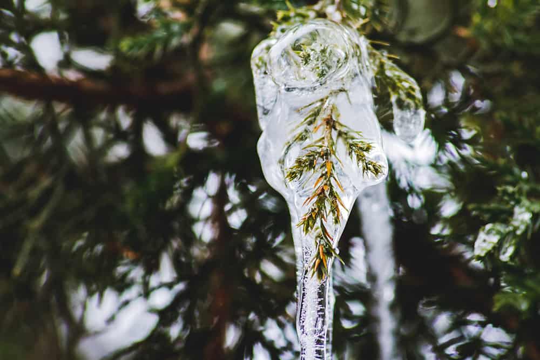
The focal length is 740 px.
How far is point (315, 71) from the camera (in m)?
0.25
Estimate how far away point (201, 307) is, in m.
0.35
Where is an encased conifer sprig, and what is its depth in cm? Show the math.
Location: (325, 172)
Endpoints: (320, 277), (333, 91)
Size in pixels = sqrt((333 - 320)**2 + (277 - 91)**2) = 186 px
Physical size ~ 6.2 cm
Distance from the camera = focal length * physical size / size in pixels = 740 * 6.2 / 186 = 24.7 cm
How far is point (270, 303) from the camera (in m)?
0.32
